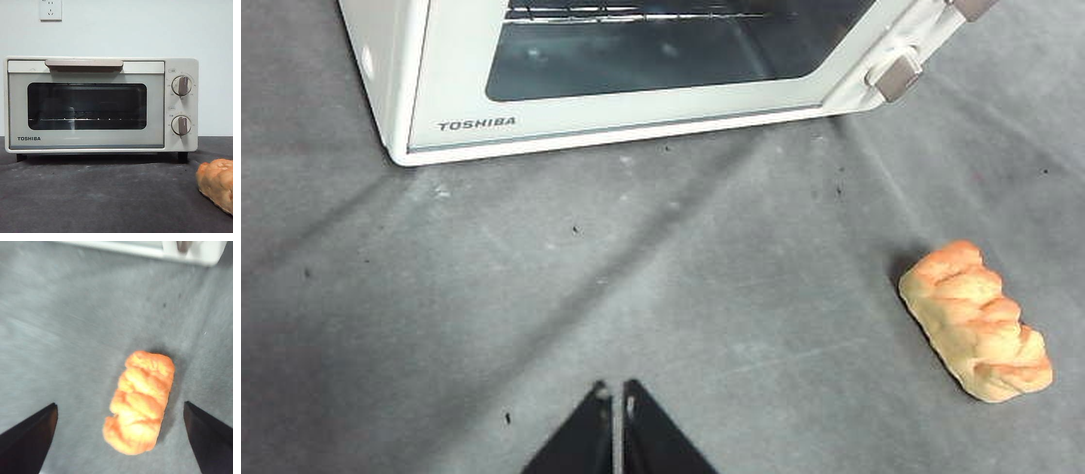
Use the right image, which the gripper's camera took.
Forward distance along the tool axis, fingertips to the oven at x=428, y=31? Answer: approx. 0.170 m
Which direction, left or right, aligns the end effector with the oven at x=428, y=31? Answer: left
In the picture from the camera on the wrist, what's the up/down difference between the oven at x=428, y=31 and the gripper's direction line? Answer: 0.054 m up
